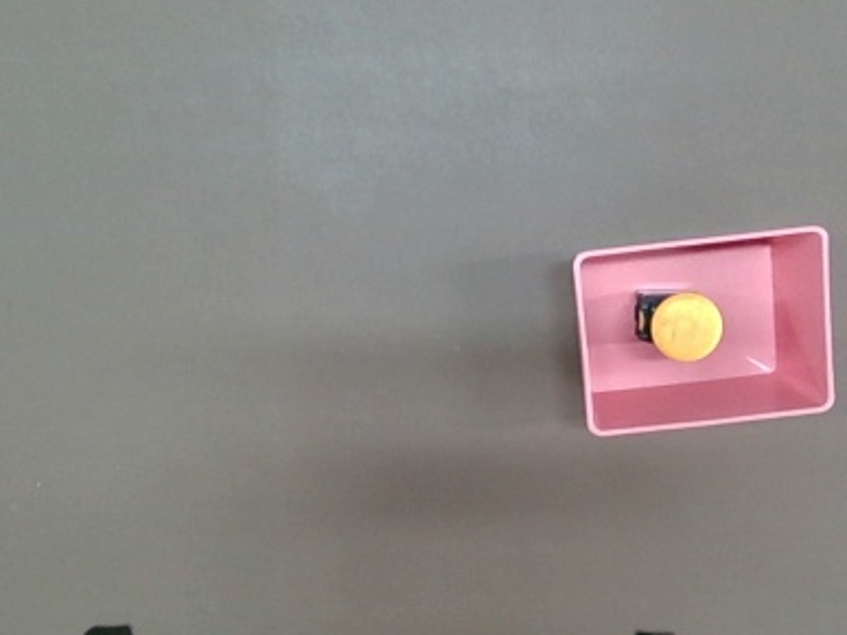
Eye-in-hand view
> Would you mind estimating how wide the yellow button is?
around 3.9 centimetres
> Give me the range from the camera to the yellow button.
around 47.2 centimetres
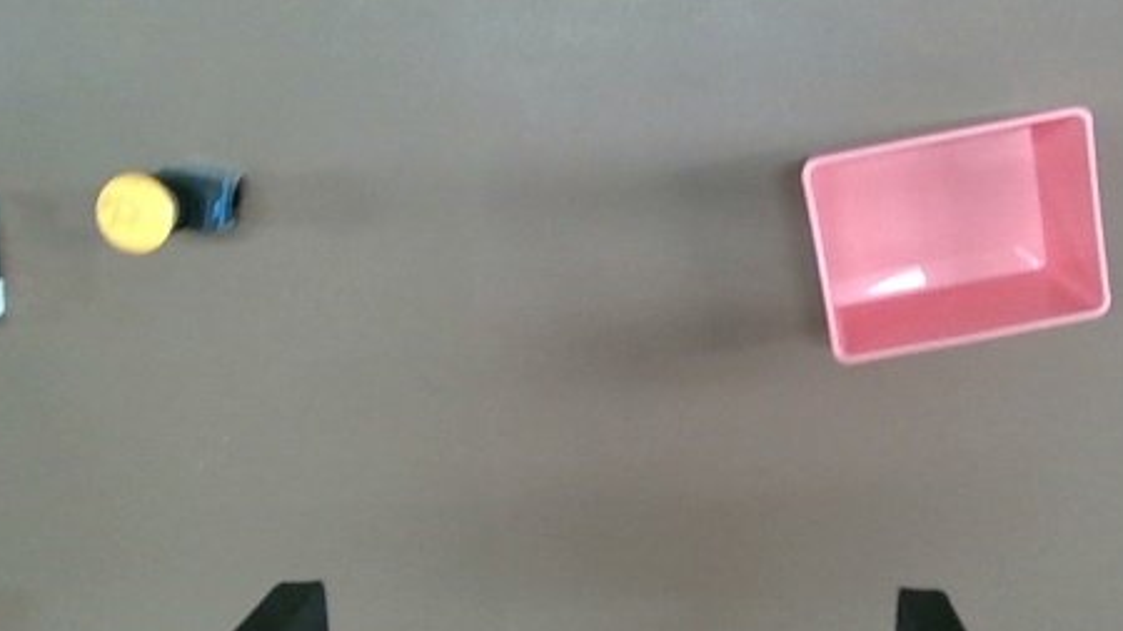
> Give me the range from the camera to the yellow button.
around 48.2 centimetres
